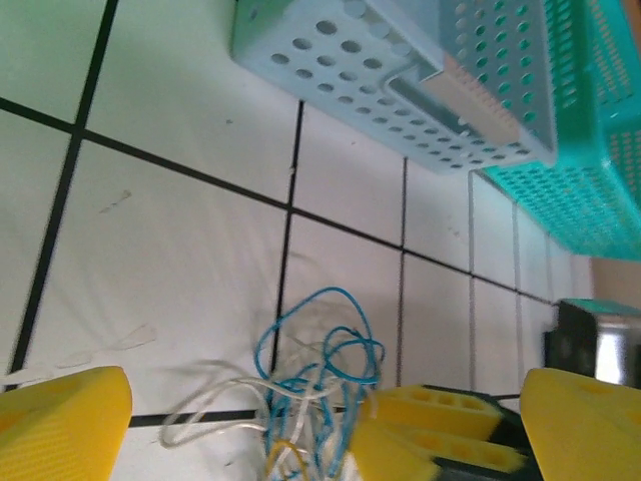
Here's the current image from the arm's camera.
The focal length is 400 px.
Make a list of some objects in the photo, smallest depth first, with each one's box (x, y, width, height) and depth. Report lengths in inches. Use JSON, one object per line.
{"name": "black and silver object", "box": [544, 299, 97, 90], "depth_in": 5.8}
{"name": "yellow plastic part", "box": [350, 420, 90, 61], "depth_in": 6.0}
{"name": "yellow plastic part", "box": [381, 424, 145, 49], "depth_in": 6.0}
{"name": "yellow plastic part", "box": [361, 386, 141, 55], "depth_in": 7.1}
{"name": "light blue plastic basket", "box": [232, 0, 325, 173], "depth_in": 7.1}
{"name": "white string", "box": [159, 333, 197, 148], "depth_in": 7.6}
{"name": "blue string", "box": [253, 287, 132, 191], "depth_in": 8.5}
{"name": "turquoise plastic basket", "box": [486, 0, 155, 261], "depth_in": 14.0}

